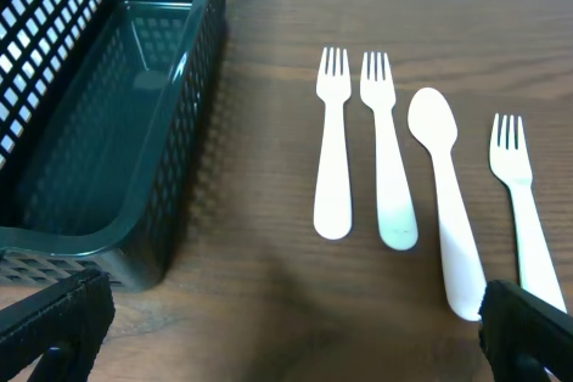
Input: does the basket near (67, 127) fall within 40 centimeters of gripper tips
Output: Yes
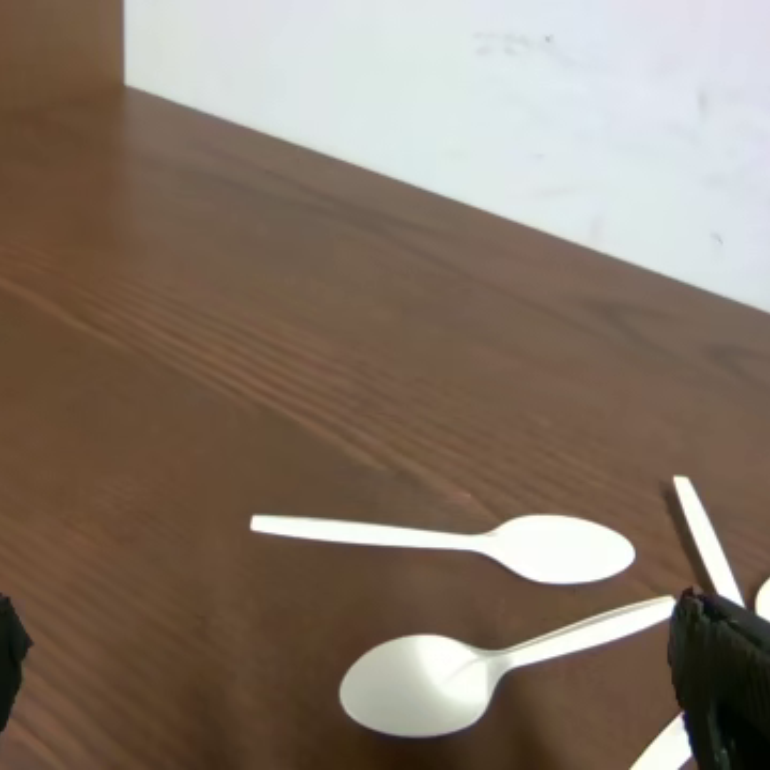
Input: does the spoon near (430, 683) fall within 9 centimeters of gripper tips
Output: No
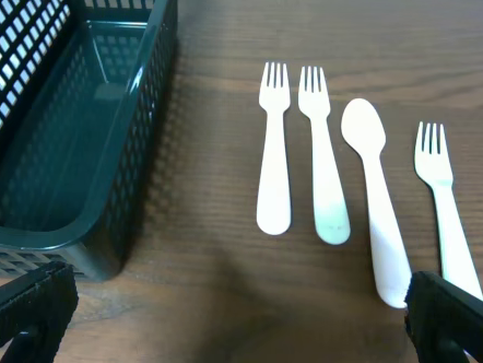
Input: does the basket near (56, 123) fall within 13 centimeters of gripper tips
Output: No
